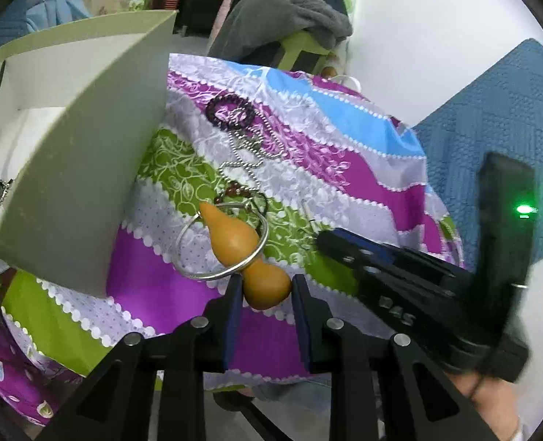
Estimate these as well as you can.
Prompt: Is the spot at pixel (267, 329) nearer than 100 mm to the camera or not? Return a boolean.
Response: false

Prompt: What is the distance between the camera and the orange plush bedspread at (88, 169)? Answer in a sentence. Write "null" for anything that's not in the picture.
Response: null

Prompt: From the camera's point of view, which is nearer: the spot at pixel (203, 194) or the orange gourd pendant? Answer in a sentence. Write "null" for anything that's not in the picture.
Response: The orange gourd pendant is closer.

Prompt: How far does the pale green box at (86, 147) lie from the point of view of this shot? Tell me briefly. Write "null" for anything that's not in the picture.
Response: Approximately 63 mm.

